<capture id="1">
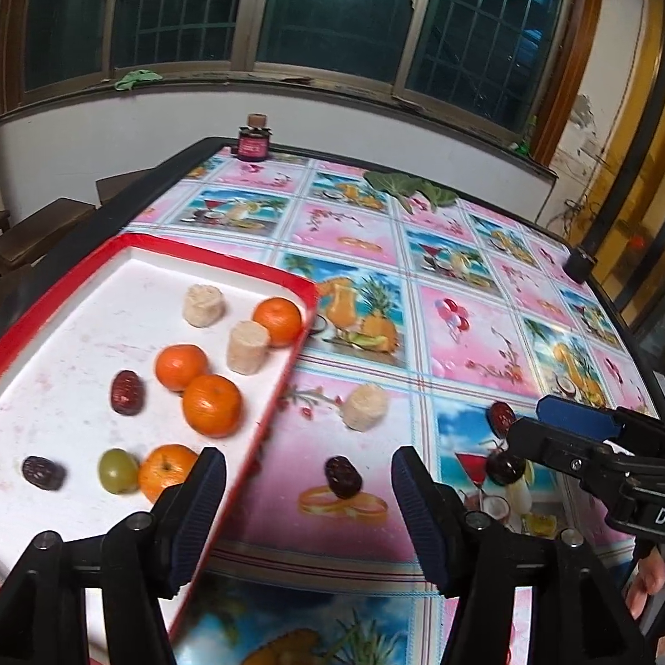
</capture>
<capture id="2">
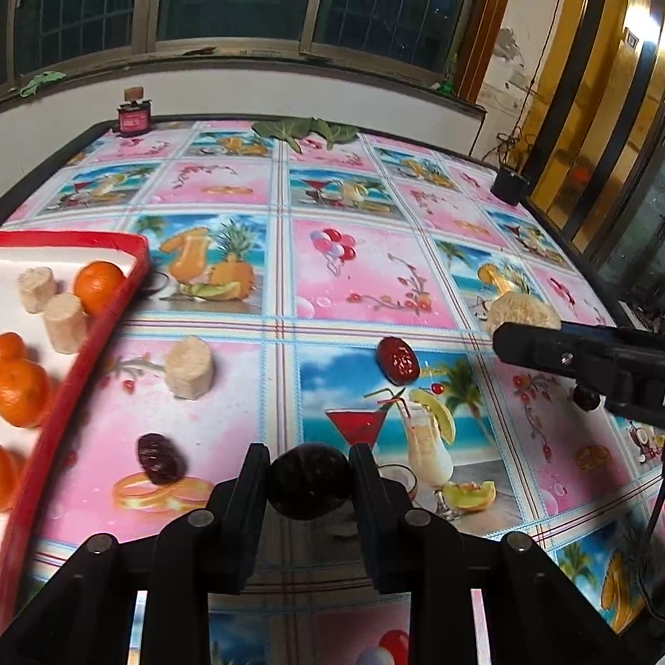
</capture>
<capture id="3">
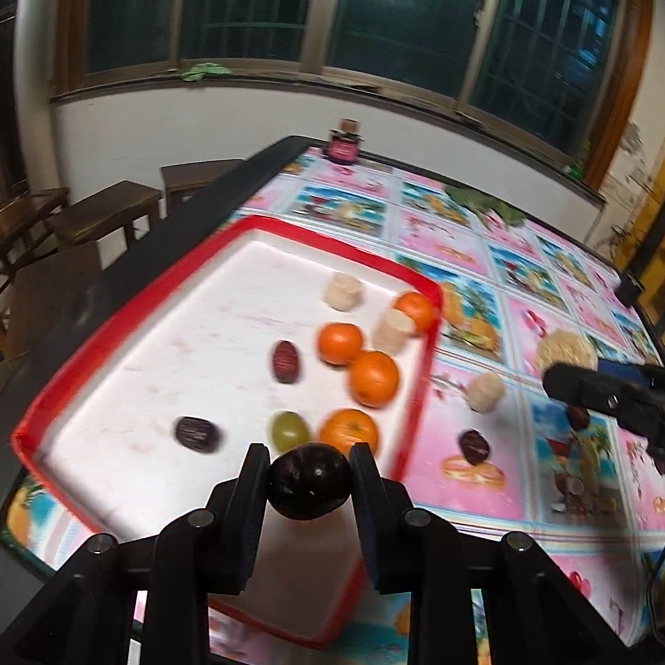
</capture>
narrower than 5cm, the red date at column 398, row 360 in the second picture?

Yep.

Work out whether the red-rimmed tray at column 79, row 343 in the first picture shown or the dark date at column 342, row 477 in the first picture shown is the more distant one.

Of the red-rimmed tray at column 79, row 343 in the first picture shown and the dark date at column 342, row 477 in the first picture shown, the one with the larger depth is the red-rimmed tray.

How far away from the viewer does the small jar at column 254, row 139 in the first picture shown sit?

Looking through the camera, the small jar at column 254, row 139 in the first picture shown is about 50.4cm away.

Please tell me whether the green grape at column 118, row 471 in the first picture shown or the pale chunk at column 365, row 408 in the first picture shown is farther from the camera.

Checking the green grape at column 118, row 471 in the first picture shown against the pale chunk at column 365, row 408 in the first picture shown, the farther from the camera turns out to be the pale chunk.

